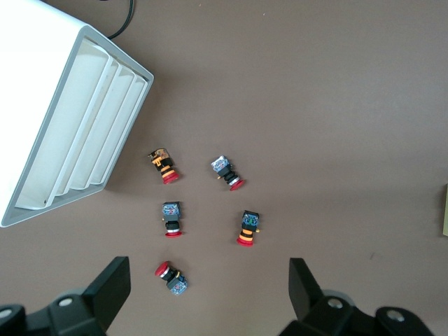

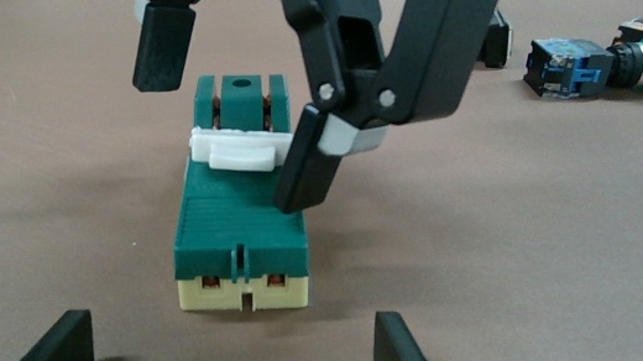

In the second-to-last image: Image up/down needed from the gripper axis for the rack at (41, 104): Up.
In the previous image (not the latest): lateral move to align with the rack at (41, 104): Left 217 mm.
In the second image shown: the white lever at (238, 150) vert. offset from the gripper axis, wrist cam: Up 65 mm.
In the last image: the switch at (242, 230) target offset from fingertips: Right 3 mm / up 40 mm / back 4 mm.
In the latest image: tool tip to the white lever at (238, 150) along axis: 13 mm.
